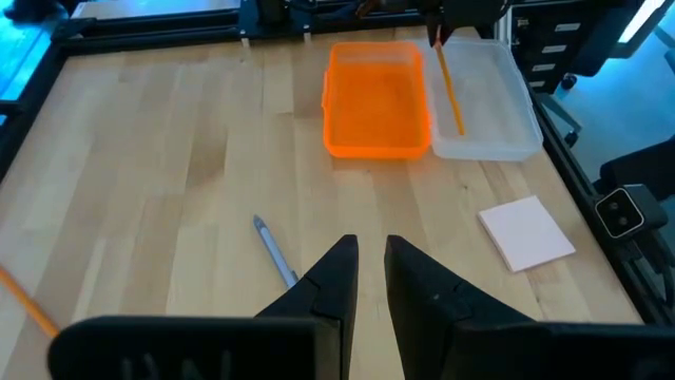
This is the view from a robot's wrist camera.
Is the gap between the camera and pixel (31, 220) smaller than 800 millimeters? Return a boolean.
True
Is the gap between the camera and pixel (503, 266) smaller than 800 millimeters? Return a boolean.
True
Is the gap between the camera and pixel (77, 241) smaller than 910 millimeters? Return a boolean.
True
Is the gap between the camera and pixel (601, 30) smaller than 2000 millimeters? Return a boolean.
True
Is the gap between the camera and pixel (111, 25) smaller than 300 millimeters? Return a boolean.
False
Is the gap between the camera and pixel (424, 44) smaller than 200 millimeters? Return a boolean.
False
